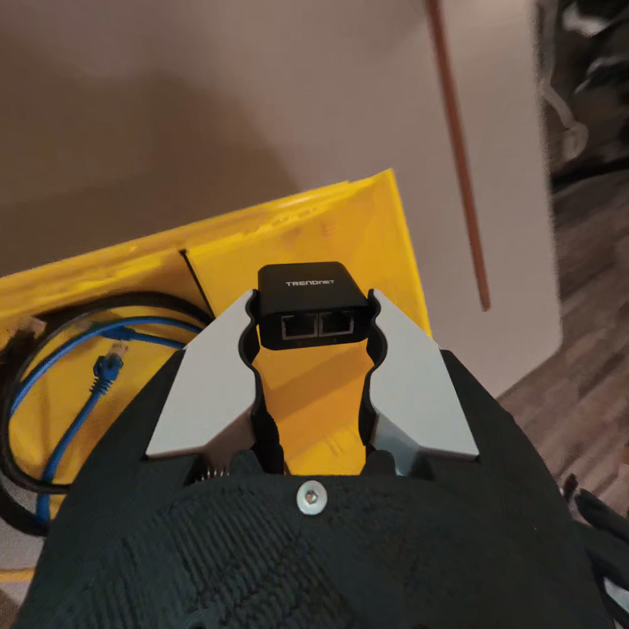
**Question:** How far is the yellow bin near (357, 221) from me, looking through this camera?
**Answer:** The yellow bin near (357, 221) sits about 8.8 inches away.

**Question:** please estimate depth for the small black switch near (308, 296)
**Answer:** Roughly 4.7 inches.

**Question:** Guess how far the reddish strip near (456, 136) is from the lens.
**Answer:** I'd estimate 12.6 inches.

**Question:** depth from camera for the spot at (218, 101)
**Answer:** That's 8.7 inches.

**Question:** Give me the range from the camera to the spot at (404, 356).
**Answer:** Roughly 3.5 inches.

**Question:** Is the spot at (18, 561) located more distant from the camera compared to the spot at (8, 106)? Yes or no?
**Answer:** Yes.

